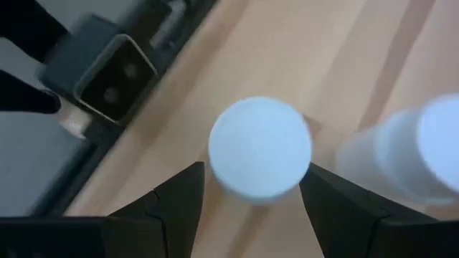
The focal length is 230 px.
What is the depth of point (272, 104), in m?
0.092
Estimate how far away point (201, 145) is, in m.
0.152
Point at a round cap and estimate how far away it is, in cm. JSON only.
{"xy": [260, 137], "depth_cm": 8.9}
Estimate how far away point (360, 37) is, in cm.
16.7
